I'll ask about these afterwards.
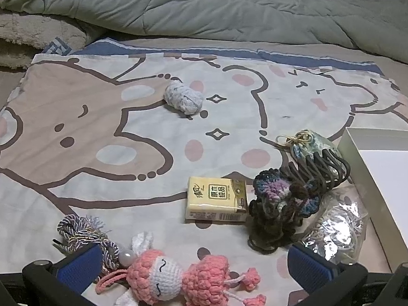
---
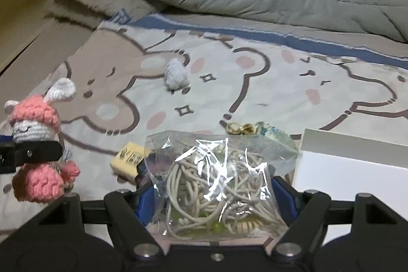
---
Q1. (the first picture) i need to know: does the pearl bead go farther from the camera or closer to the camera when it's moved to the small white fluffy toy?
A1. Farther.

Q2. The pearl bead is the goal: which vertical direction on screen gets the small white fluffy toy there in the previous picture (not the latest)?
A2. Down.

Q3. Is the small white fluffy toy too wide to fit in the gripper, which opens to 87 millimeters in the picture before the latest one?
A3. Nope.

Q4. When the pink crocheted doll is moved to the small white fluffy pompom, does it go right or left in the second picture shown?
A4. Right.

